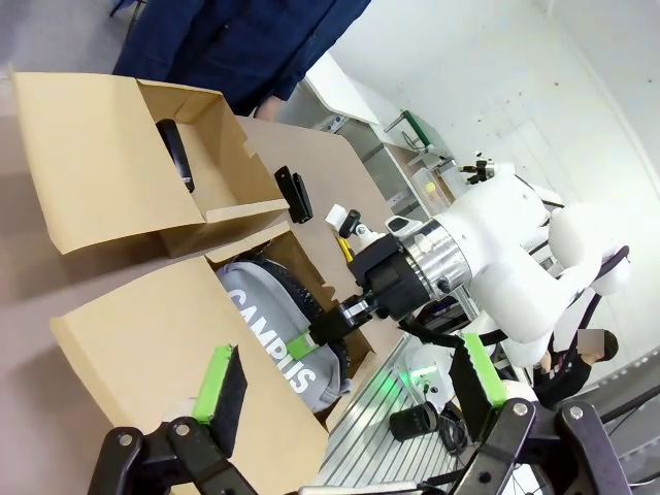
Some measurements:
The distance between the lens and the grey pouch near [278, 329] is 445mm.
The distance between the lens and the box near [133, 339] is 253mm.
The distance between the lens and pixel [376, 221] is 1042mm.
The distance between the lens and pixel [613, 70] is 2396mm.
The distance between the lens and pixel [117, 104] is 376mm.
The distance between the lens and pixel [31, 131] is 258mm.
